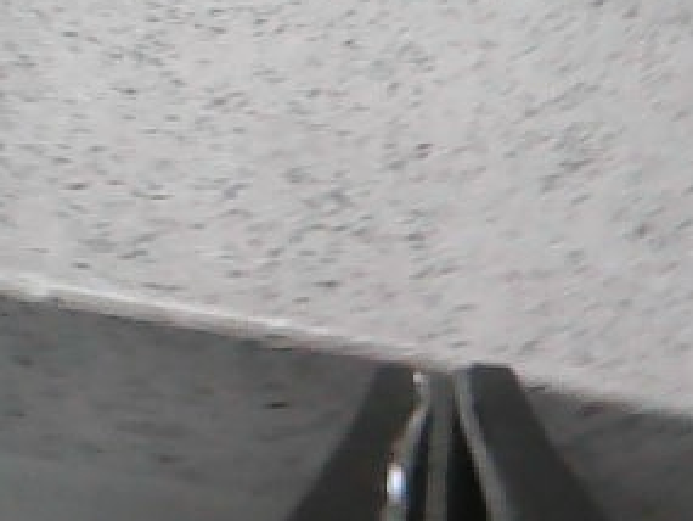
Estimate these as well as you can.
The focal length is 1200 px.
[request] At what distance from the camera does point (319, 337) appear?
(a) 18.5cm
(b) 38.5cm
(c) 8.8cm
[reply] a
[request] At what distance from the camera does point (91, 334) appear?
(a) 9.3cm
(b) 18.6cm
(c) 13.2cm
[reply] b
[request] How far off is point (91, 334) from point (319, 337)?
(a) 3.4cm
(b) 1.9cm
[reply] a
